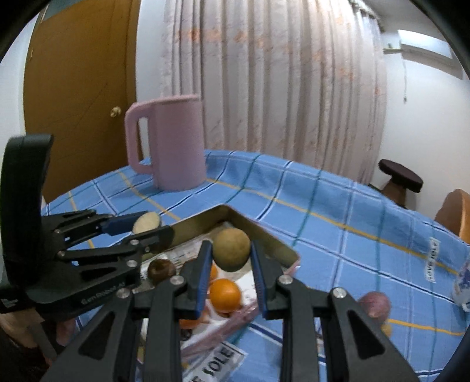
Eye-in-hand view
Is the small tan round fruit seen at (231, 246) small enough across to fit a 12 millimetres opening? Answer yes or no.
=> No.
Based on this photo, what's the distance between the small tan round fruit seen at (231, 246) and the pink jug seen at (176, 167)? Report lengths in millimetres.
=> I'd say 315 millimetres.
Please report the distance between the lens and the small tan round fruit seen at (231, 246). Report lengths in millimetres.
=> 108 millimetres, roughly.
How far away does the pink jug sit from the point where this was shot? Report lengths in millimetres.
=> It's 383 millimetres away.
